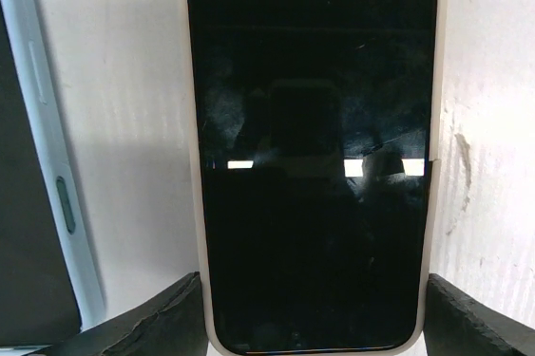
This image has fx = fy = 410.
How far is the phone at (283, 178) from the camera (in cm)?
11.6
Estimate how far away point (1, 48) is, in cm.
11.8
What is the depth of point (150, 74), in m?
0.127
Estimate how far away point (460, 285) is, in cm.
14.9
